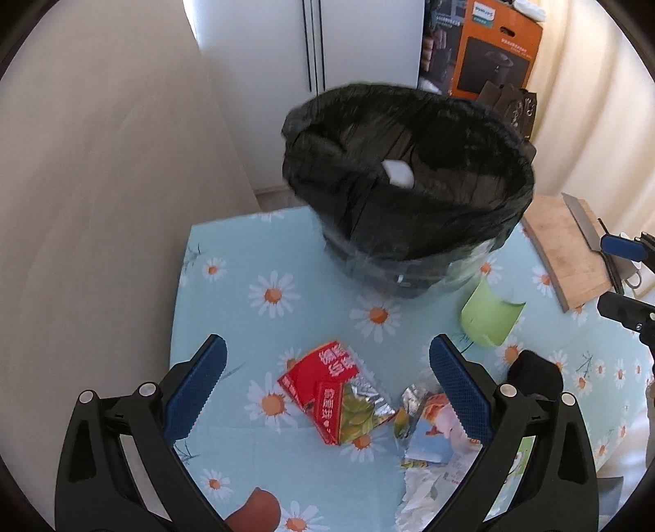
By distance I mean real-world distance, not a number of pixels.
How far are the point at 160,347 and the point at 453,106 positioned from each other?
517 millimetres

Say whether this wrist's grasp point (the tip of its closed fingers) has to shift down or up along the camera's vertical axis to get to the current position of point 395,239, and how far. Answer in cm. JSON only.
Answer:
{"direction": "up", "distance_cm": 5.4}

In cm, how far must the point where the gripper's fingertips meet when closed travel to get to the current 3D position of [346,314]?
16.9

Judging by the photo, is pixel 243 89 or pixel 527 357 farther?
pixel 243 89

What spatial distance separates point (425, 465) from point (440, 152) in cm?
39.9

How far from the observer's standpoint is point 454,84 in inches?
28.63

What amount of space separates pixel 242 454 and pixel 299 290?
21.5 centimetres

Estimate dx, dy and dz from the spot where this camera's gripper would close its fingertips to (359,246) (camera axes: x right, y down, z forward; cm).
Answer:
(2.7, -5.2, 7.8)

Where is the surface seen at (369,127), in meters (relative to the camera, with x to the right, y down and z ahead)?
(0.058, -0.192, 0.307)

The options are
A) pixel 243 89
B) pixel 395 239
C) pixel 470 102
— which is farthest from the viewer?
pixel 243 89

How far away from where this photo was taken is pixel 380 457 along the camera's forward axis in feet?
0.676

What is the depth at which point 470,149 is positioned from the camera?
0.894ft

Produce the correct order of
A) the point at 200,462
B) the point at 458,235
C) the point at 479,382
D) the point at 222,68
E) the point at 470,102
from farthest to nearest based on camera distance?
the point at 222,68
the point at 470,102
the point at 200,462
the point at 458,235
the point at 479,382

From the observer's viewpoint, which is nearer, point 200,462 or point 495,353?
point 200,462

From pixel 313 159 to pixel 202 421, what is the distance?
0.970 ft

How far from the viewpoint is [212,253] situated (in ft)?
1.154

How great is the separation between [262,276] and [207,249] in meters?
0.110

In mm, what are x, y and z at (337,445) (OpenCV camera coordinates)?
(11, 188, 216)

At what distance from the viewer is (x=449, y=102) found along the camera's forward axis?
0.249 m

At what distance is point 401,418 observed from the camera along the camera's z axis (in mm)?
209

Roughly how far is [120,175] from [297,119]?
10.02 inches

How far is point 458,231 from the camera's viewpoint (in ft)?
0.498

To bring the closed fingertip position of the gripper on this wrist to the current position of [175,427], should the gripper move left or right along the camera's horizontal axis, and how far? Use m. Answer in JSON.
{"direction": "left", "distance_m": 0.047}

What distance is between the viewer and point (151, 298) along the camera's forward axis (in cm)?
29.2

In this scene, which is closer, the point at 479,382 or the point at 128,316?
the point at 479,382

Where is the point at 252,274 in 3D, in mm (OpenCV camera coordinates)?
(-101, 11, 331)

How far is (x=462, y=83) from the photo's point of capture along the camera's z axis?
0.716m
